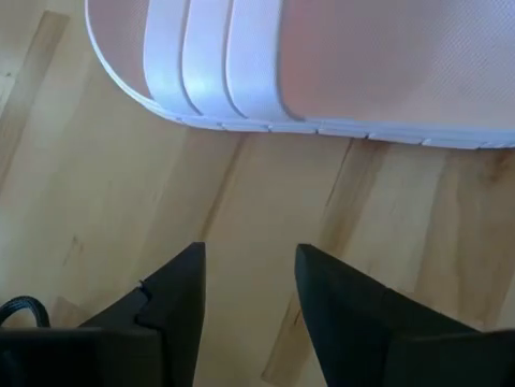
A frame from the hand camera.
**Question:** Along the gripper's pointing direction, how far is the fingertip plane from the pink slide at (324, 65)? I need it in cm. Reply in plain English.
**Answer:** The forward offset of the pink slide at (324, 65) from the gripper's fingertips along the approach axis is 10.8 cm.

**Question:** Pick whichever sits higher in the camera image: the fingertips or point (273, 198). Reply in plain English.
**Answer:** Point (273, 198) is higher in the camera image.

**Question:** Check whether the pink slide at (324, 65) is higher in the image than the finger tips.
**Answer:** Yes.

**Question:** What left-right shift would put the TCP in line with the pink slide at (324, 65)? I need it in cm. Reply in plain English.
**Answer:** The lateral move that lines the hand up with the pink slide at (324, 65) is 4.7 cm to the right.

